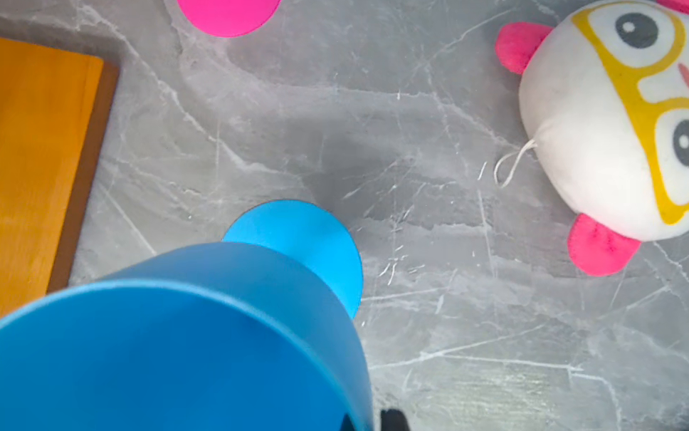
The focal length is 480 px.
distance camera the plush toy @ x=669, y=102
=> Around 21.7 cm.
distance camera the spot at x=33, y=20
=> Around 32.9 cm.
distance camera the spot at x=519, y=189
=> Around 30.0 cm.
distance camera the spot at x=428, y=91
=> Around 30.6 cm.
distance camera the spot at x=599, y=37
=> Around 23.0 cm.
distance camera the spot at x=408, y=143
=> Around 30.7 cm.
